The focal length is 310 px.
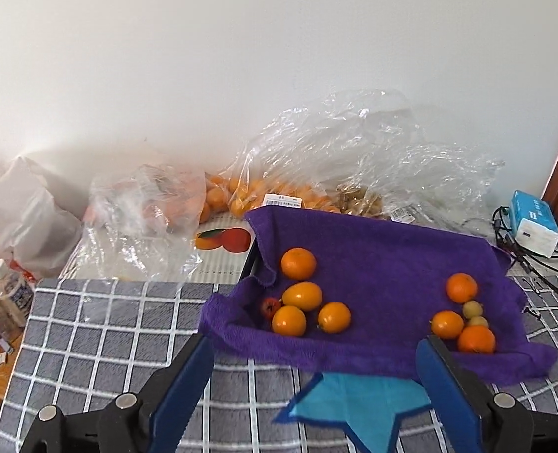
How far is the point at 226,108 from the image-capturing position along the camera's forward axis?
0.462m

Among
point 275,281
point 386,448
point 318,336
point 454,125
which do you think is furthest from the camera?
point 454,125

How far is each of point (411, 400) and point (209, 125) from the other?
1.560ft

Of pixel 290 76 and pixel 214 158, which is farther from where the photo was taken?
pixel 214 158

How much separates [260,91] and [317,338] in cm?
36.8

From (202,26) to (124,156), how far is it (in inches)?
10.41

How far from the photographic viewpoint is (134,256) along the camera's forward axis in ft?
1.142

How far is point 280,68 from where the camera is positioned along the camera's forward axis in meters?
0.425

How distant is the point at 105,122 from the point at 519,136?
2.598ft

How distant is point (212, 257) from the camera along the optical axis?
0.393m

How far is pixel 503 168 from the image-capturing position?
1.639 ft

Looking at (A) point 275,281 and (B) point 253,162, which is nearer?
(A) point 275,281

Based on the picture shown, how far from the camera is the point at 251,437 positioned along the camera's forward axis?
0.687 ft

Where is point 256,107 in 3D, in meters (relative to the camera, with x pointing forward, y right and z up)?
(0.462, -0.039, 0.191)

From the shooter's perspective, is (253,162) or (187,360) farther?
(253,162)

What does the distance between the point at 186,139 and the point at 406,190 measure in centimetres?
37.0

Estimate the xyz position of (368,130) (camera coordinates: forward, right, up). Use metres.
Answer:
(0.444, 0.135, 0.152)

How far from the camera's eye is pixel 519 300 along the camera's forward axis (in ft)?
0.923

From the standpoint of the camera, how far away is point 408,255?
39.1cm

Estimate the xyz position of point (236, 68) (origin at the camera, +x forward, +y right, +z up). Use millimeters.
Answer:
(425, -71, 246)

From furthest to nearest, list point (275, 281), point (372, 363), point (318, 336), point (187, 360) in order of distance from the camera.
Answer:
point (275, 281), point (318, 336), point (372, 363), point (187, 360)

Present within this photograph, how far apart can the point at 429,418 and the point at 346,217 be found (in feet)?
0.901

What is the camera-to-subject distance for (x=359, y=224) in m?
0.404
